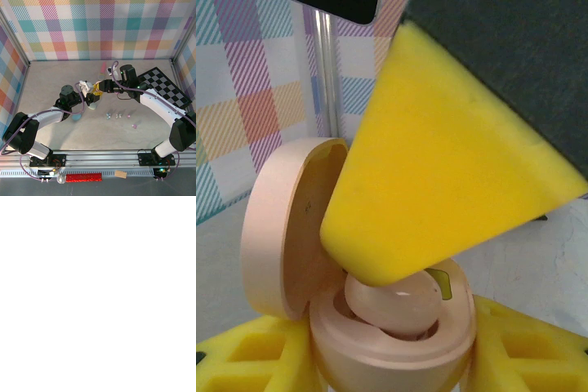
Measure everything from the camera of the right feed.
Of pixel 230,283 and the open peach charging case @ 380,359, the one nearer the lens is the open peach charging case @ 380,359.
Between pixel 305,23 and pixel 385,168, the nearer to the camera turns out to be pixel 385,168.
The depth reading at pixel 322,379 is 72 millimetres.
